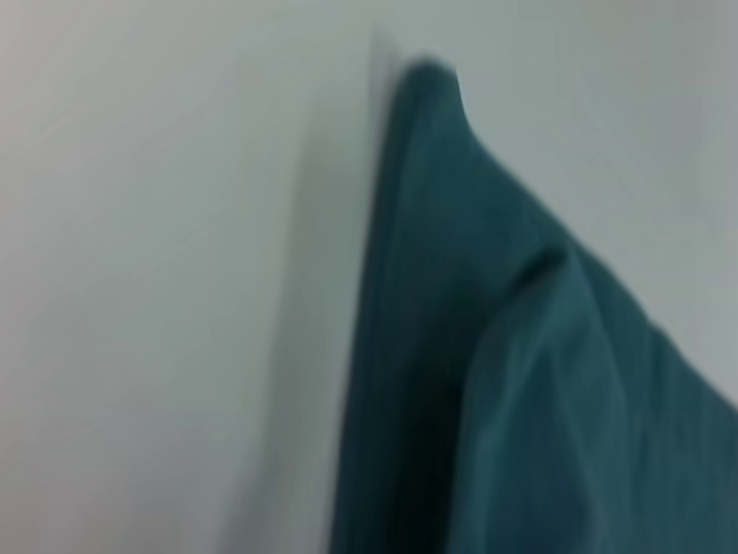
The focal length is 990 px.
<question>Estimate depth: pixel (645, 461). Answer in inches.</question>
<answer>15.1</answer>
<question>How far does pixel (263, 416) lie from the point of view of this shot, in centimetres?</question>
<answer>22.7</answer>
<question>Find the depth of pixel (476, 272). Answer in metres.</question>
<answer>0.316</answer>
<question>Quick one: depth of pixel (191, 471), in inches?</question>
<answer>8.1</answer>
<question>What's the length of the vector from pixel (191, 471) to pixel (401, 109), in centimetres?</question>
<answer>14.3</answer>
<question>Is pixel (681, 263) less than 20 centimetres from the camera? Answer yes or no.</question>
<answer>no</answer>
